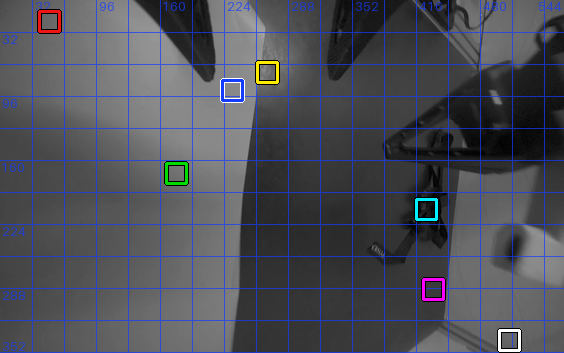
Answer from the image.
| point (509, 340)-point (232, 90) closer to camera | point (232, 90) |
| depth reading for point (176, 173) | 16.7cm |
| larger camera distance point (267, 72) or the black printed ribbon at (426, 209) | the black printed ribbon at (426, 209) |
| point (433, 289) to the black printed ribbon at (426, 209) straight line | 28.4cm |
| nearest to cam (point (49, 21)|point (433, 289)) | point (49, 21) |
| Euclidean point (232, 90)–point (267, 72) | 6.8cm |
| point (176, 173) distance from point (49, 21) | 11.5cm |
